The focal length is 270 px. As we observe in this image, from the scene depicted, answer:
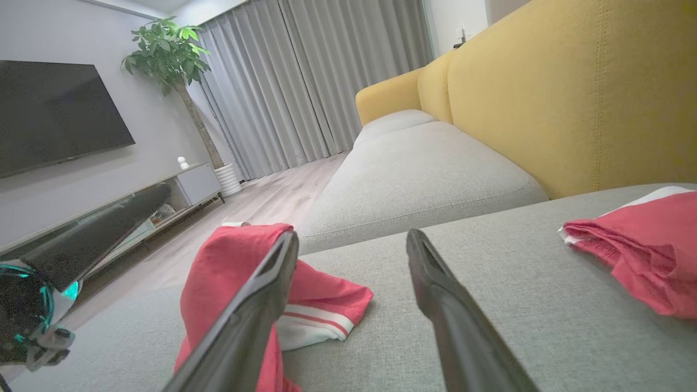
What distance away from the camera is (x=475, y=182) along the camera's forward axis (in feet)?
1.84

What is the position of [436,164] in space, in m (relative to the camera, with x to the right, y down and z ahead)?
(0.226, -0.138, 0.696)

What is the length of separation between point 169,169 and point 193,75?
1.01 meters

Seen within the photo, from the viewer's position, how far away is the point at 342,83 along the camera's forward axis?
3327mm

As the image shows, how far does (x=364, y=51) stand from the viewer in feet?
10.38

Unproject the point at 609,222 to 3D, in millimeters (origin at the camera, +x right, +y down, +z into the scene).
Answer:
(219, 4, 219)

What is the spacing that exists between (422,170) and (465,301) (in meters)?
0.65

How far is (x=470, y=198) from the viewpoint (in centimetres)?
53.0

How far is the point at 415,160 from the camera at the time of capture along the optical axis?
2.581 ft

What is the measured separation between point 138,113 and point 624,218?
3437 millimetres

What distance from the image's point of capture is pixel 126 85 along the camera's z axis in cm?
249.4

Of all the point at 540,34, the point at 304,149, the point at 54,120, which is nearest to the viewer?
the point at 540,34

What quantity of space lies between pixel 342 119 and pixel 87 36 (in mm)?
2584

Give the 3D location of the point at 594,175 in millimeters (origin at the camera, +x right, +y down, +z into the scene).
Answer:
(437, -77, 465)

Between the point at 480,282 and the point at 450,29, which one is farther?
the point at 450,29

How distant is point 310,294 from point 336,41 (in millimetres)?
3619

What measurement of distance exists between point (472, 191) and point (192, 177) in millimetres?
2746

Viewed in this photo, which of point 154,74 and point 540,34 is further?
point 154,74

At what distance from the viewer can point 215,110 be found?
3.62 m

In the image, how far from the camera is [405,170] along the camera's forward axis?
2.356ft

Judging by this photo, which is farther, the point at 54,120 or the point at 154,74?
the point at 154,74

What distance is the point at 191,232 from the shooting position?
231.1cm

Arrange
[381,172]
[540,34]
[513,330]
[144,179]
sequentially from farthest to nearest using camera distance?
[144,179] > [381,172] > [540,34] > [513,330]
